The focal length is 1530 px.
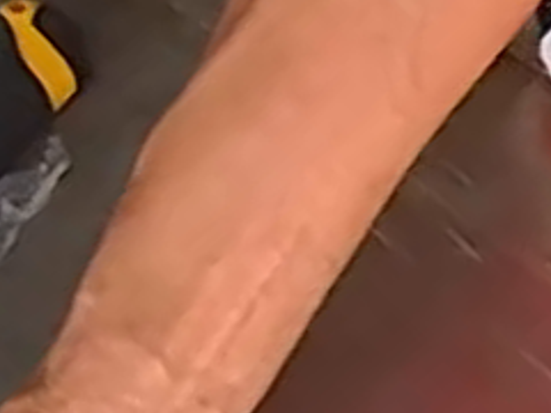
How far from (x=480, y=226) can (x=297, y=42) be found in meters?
0.20

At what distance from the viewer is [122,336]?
38.8 cm

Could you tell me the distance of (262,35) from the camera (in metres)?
0.39

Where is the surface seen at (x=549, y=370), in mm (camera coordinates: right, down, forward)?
(93, 56, 541)

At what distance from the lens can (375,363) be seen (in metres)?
0.54

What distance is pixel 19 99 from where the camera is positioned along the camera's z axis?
55.9cm

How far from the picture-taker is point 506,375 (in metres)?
0.54

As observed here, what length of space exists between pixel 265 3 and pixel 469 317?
192 millimetres

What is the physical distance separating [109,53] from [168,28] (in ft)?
0.09

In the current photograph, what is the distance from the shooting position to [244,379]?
40.5 cm

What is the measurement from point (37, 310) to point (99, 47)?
112 millimetres

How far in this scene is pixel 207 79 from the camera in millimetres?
394

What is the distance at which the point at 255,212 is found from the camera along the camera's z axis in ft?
1.29

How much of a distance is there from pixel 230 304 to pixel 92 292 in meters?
0.04

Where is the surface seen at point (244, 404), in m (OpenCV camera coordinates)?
(-0.008, 0.053, 0.408)

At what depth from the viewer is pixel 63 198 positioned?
550 millimetres

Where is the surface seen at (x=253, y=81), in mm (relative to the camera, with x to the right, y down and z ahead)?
(-6, -32, 392)

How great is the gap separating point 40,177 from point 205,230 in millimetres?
176
